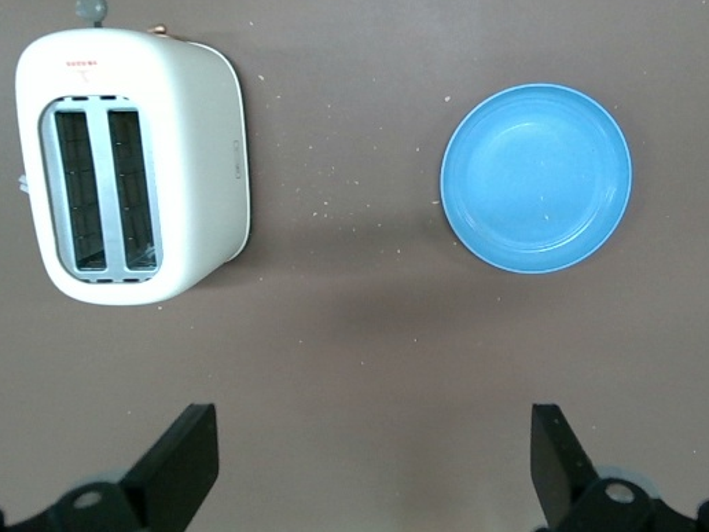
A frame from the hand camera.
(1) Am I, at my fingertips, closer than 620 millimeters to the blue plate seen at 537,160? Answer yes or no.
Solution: Yes
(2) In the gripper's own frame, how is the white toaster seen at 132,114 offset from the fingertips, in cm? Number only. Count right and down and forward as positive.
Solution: (-22.2, -12.0, 28.9)
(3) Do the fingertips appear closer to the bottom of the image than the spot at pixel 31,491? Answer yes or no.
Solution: No
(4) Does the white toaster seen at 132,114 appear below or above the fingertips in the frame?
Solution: Above
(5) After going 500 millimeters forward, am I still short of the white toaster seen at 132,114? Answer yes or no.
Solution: No
